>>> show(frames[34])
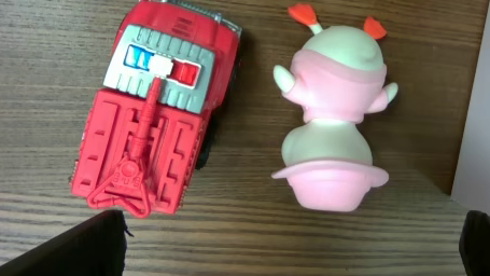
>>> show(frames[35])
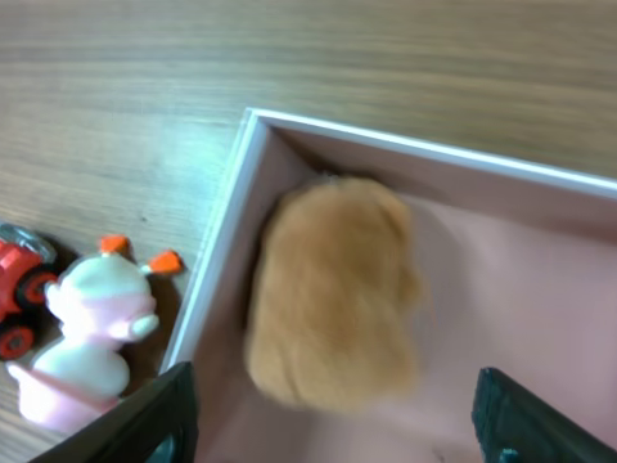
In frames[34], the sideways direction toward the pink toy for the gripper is right.
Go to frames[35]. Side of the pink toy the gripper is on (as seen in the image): right
